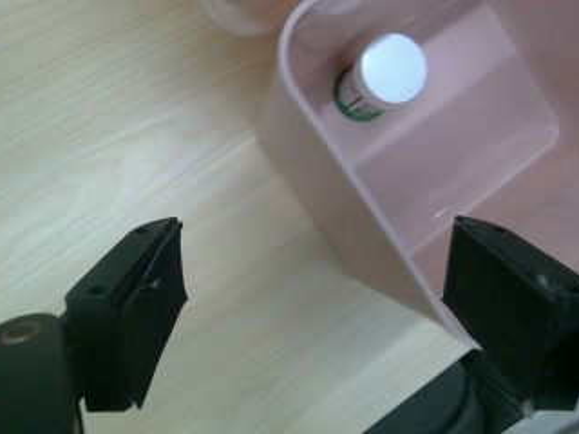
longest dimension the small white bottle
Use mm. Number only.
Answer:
63
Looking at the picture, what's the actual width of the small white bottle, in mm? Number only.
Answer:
36
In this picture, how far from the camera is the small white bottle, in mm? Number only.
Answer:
223
